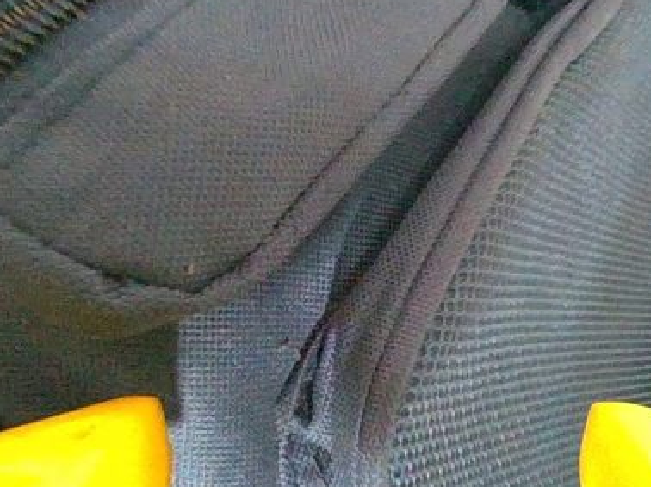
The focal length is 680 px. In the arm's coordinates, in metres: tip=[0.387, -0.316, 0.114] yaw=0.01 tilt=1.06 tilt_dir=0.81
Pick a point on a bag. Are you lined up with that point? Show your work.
Bag: pixel (247, 121)
Where the gripper would land if it went straight down: (376, 435)
Gap right in the image ≈ -0.019 m
Gap up in the image ≈ 0.043 m
Image right, in the arm's axes = (cos(yaw), sin(yaw)) = (cos(0.01), sin(0.01)) = (1.000, 0.010)
Image up, in the arm's axes = (-sin(yaw), cos(yaw)) = (-0.010, 1.000)
Move = gap right · image right + gap up · image up = -0.019 · (1.000, 0.010) + 0.043 · (-0.010, 1.000) = (-0.019, 0.043) m
New position = tip + move = (0.387, -0.316) + (-0.019, 0.043) = (0.368, -0.273) m
Length of the move = √((-0.019)² + 0.043²) = 0.047 m
Lined up (within 0.02 m)? 0.047 ≥ 0.02, so no
